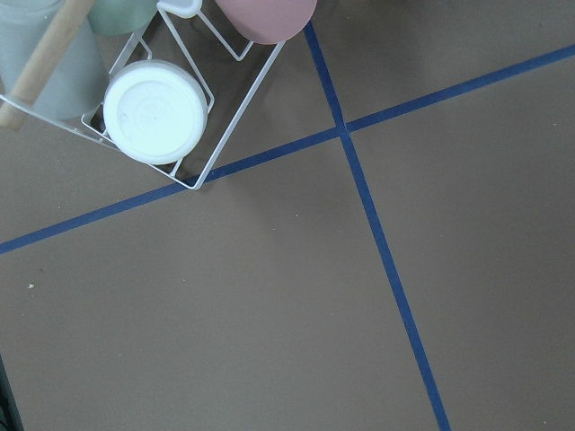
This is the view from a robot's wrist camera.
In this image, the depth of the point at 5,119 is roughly 234 mm.
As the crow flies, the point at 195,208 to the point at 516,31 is 345 mm.
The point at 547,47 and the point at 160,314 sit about 445 mm from each other.
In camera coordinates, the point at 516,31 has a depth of 387 mm.
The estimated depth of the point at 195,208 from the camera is 406 mm.
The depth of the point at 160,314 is 408 mm.
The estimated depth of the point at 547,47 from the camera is 385 mm.
